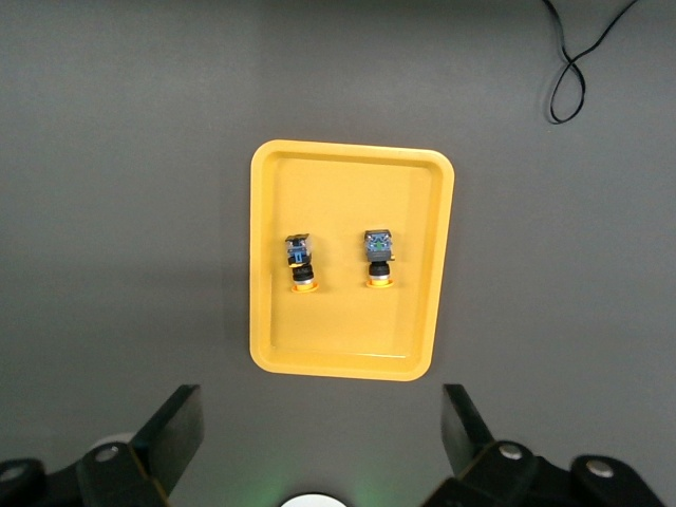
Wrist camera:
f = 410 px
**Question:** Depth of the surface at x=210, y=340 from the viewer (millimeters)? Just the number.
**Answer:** 627

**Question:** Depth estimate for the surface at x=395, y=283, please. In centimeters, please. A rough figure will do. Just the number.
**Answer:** 59

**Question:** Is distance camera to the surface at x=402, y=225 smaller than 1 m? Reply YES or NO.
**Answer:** YES.

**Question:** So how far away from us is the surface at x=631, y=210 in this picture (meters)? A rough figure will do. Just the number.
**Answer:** 0.56

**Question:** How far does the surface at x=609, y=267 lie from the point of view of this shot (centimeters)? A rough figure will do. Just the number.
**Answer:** 58

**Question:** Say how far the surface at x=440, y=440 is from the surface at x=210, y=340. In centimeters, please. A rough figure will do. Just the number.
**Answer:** 40

